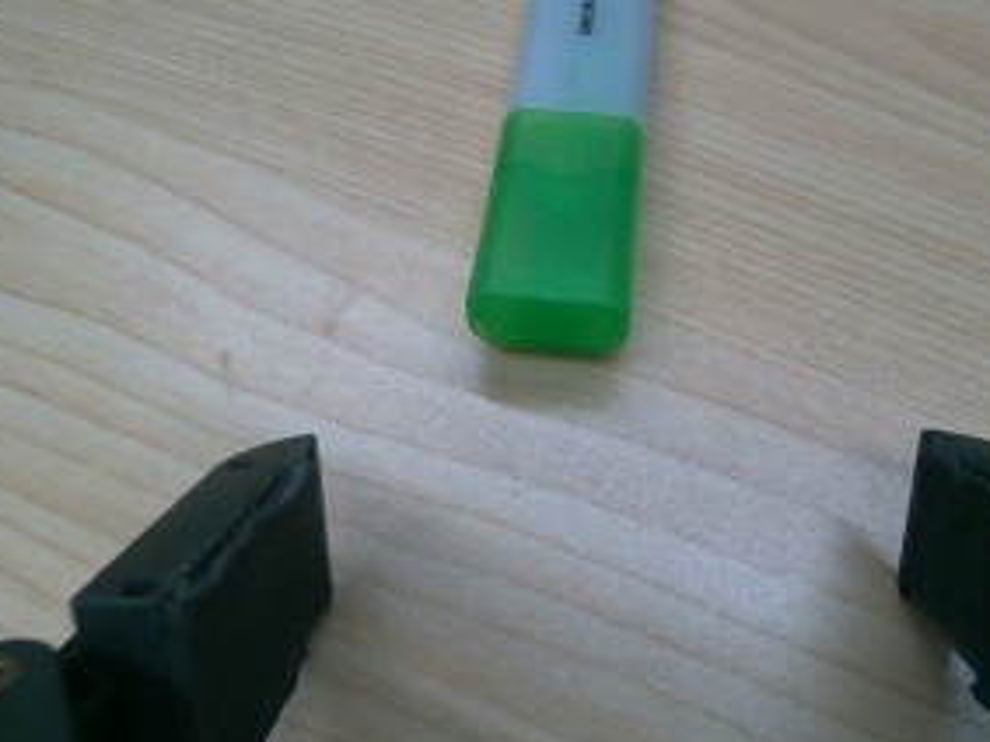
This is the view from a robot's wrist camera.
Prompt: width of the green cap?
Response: It measures about 2.3 cm.

